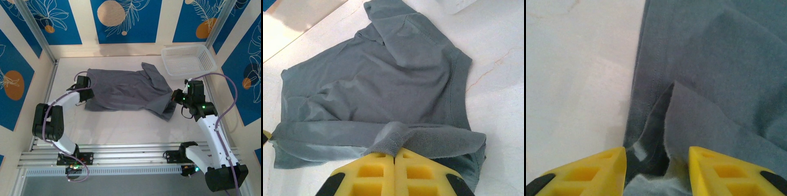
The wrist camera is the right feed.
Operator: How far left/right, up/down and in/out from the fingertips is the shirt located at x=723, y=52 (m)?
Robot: right: 0.061 metres, up: 0.037 metres and forward: 0.086 metres
